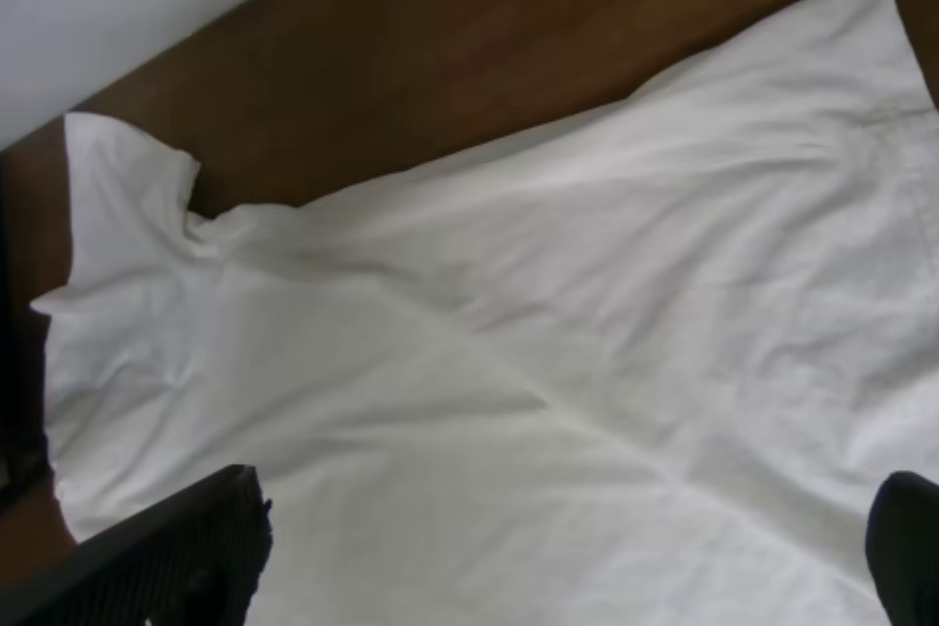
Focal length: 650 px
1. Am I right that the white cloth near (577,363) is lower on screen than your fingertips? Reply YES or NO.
NO
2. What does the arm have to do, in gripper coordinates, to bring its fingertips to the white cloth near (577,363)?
right: 0.3 centimetres, down: 11.4 centimetres, forward: 21.1 centimetres
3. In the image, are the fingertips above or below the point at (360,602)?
above
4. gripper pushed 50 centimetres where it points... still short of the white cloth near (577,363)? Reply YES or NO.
NO
